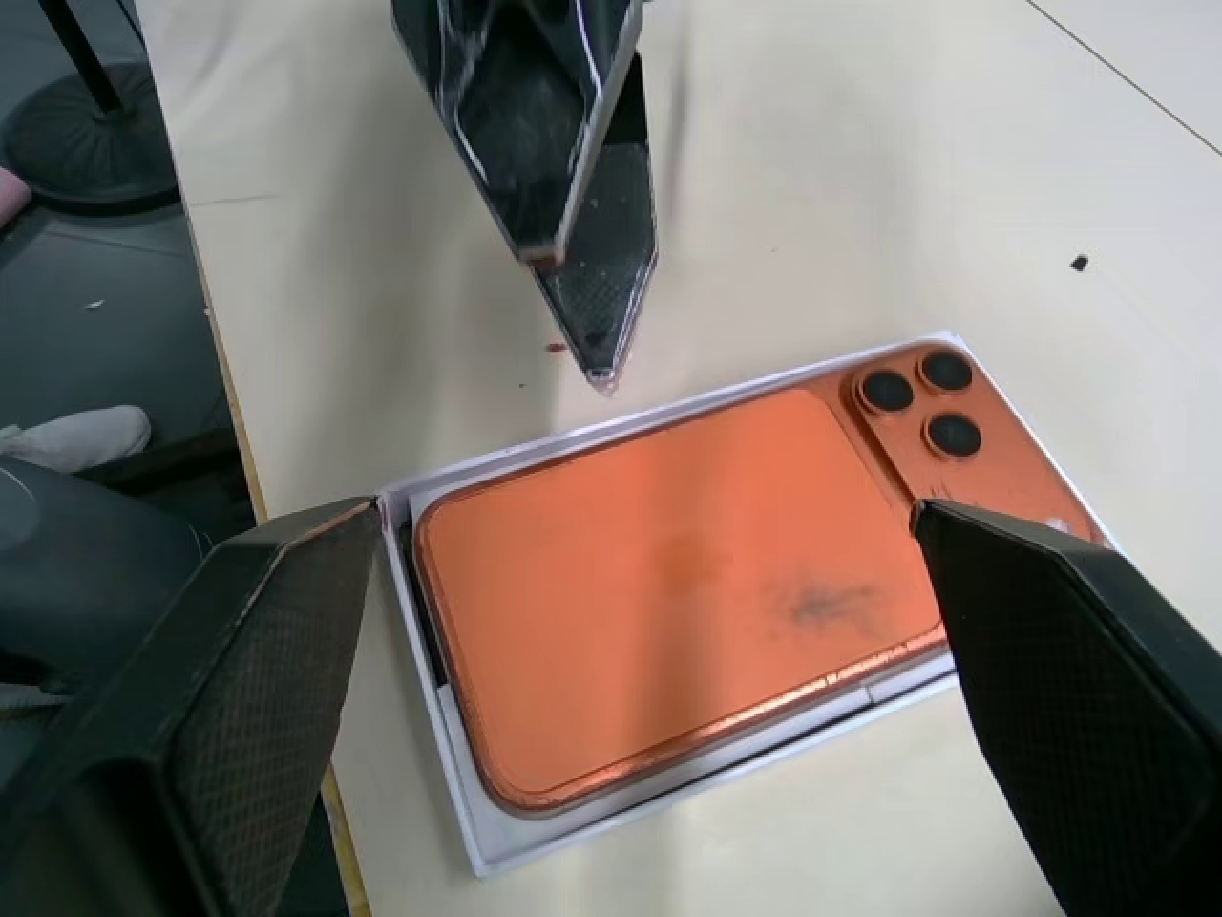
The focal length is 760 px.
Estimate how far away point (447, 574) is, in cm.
19.4
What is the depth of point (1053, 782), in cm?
7.1
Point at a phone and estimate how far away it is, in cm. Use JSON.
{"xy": [688, 575], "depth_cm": 19.1}
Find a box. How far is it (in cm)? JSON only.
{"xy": [470, 830], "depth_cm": 16.5}
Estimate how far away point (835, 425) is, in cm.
22.3
